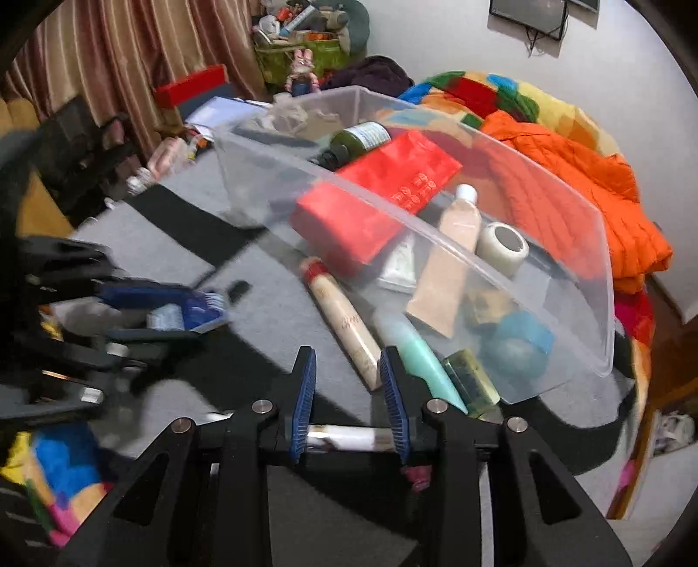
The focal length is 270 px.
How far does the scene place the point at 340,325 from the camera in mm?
140

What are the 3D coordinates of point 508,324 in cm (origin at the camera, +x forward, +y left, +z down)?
(9.4, -6.7, 1.4)

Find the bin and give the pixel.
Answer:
(606, 305)

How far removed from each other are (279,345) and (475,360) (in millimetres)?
104

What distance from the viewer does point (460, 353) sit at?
12.1cm

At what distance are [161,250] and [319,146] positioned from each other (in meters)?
0.171

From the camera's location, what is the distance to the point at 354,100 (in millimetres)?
223

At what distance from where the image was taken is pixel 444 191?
232 mm

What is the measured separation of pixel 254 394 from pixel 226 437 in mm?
65

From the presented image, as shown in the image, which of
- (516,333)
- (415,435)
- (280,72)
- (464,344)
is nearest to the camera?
(415,435)

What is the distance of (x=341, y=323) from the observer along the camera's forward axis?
14.0 cm

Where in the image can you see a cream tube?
[344, 322]

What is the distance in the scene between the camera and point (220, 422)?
0.073 meters

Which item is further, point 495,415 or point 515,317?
point 495,415

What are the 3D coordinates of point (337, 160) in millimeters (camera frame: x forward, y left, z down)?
(207, 5, -107)

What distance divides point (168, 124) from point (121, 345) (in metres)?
1.182

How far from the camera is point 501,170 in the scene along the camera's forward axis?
0.599 ft

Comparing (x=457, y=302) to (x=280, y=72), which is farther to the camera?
(x=280, y=72)

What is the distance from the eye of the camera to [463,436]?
63 mm
